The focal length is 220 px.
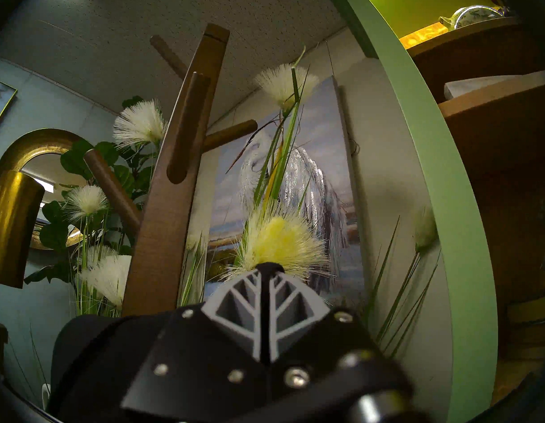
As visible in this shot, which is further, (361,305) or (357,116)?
(357,116)

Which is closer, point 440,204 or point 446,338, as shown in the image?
point 440,204

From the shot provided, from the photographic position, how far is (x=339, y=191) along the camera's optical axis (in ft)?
2.109

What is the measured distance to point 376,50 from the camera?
0.377 metres

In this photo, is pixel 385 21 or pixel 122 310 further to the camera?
pixel 385 21

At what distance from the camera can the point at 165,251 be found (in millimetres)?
248

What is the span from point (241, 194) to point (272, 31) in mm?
860

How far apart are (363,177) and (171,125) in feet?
1.792

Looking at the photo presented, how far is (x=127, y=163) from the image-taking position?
113.9cm

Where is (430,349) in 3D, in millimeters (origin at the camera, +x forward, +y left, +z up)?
(401, -343, -297)

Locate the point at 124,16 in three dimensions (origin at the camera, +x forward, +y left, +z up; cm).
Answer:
(84.2, 76.0, 101.3)

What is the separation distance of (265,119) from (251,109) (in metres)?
0.242

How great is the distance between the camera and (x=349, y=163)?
0.656 metres

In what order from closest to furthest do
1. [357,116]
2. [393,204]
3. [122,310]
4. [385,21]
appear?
[122,310] → [385,21] → [393,204] → [357,116]

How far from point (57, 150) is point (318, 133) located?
151.5 cm

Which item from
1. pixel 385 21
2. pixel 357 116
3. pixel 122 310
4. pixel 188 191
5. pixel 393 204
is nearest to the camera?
pixel 122 310

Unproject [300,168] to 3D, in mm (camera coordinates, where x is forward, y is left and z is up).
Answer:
(770, -101, 152)

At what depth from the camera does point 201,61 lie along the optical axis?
1.297 ft

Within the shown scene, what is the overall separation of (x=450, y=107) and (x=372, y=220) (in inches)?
14.07

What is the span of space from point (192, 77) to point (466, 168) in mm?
519

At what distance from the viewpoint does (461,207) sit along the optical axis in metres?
0.222

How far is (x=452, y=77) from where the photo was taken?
35.9cm

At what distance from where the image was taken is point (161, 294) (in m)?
0.230
